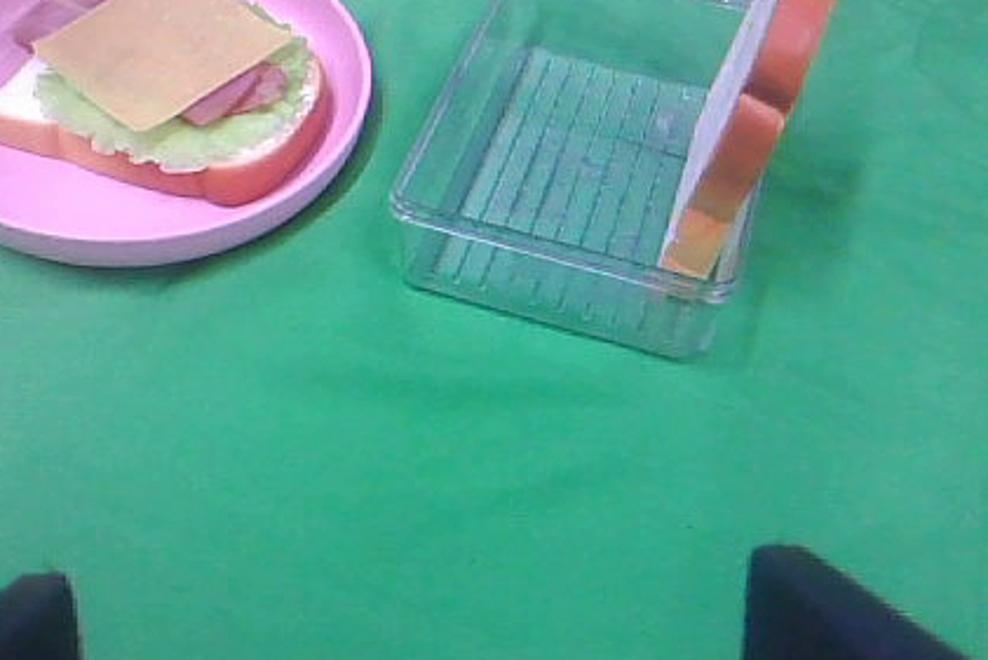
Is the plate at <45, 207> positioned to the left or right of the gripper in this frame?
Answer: left
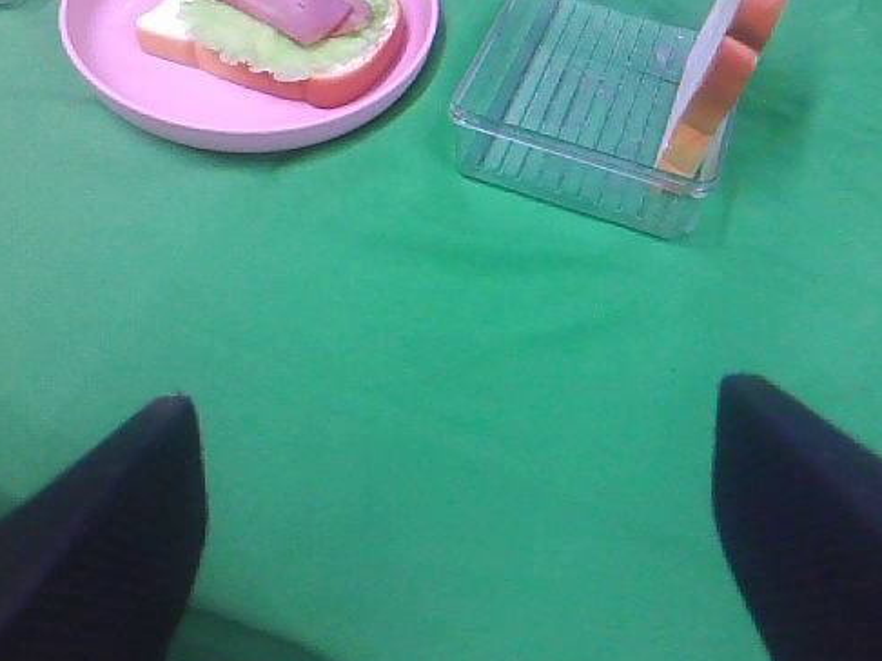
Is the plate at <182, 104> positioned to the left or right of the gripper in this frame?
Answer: left
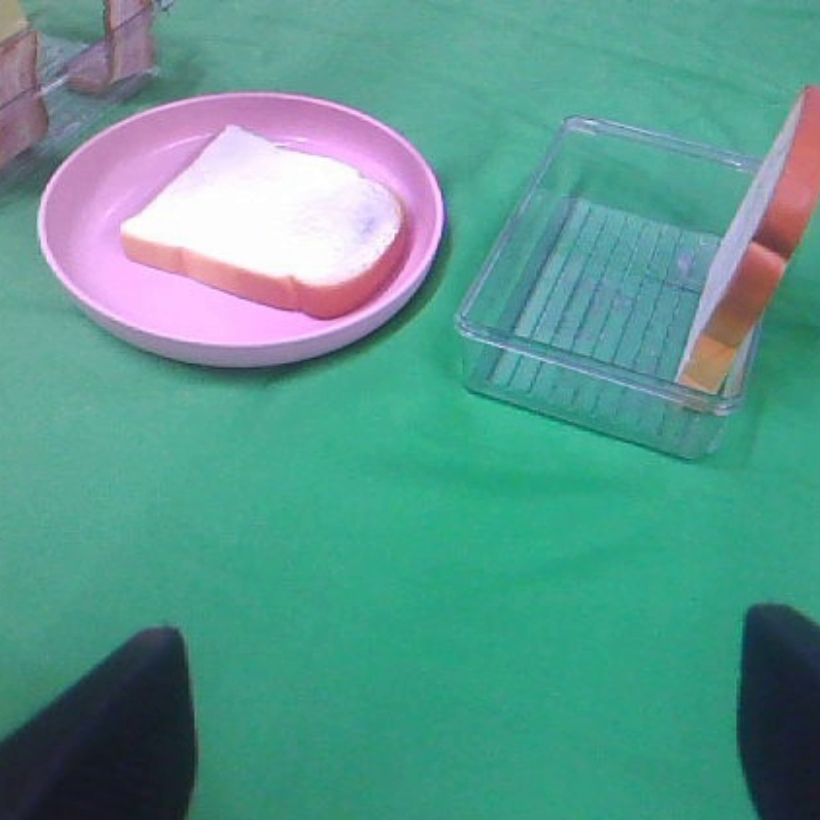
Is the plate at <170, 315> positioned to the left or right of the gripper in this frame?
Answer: left
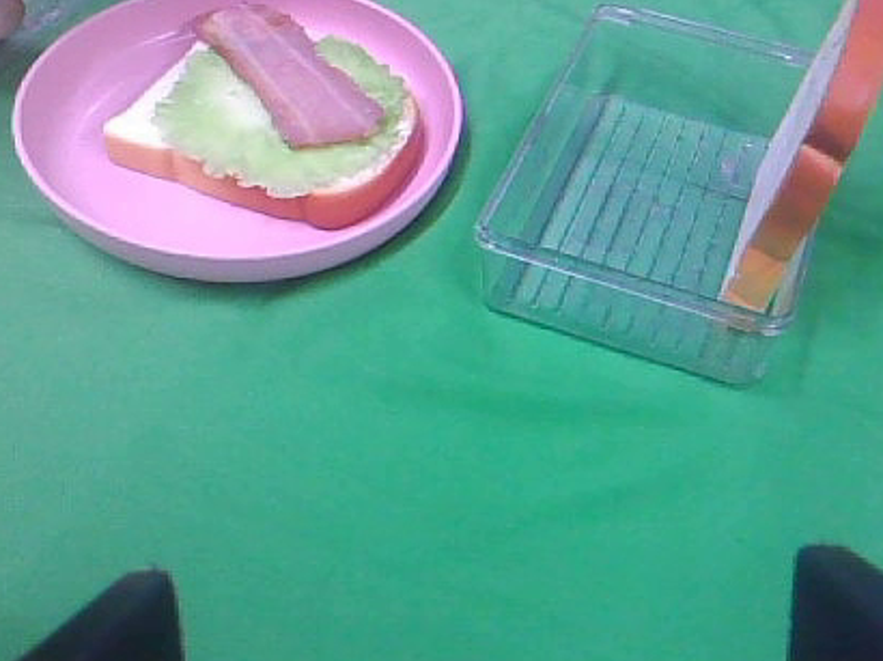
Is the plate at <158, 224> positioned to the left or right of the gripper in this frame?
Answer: left
